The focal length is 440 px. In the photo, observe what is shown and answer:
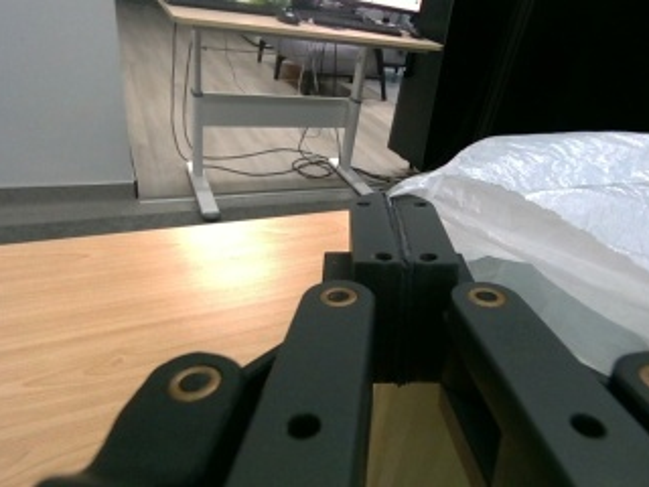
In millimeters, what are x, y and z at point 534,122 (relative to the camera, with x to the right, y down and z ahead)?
(791, -455, 1591)

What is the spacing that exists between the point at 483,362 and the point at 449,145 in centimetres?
197.0

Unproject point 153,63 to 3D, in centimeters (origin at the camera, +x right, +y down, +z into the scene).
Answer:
(-134.7, -142.3, 359.0)

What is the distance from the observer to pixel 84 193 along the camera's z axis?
5.698ft

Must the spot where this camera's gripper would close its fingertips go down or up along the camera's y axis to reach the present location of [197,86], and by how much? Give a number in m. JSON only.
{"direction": "up", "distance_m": 0.617}

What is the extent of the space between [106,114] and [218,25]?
22.08 inches

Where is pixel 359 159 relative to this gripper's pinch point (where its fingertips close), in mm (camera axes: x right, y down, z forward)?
(199, -486, 2454)

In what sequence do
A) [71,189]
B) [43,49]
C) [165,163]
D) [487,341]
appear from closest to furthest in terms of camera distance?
[487,341] < [43,49] < [71,189] < [165,163]

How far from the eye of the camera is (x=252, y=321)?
0.436 meters

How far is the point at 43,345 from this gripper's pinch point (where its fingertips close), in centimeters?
38.0

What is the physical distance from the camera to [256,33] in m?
1.431

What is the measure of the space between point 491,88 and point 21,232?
1.720 m

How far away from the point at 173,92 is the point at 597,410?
3.109 m

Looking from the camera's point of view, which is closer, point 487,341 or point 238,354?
point 487,341

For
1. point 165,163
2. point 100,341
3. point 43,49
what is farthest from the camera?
point 165,163

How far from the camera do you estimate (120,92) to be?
161.7 cm

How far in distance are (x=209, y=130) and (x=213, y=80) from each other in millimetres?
1095

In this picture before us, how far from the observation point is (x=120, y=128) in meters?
1.681

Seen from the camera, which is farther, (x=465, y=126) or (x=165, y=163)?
(x=165, y=163)

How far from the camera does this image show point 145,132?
94.33 inches

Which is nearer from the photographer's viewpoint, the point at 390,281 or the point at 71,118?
the point at 390,281

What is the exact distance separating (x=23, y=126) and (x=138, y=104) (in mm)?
1271

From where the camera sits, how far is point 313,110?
206.3 cm

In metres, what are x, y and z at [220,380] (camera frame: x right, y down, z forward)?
(-0.014, 0.019, 0.062)

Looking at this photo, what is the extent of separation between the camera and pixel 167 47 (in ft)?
13.472

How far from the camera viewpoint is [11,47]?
1.431 metres

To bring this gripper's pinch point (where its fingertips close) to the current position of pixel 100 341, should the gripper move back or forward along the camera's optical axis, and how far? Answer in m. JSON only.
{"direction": "forward", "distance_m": 0.286}
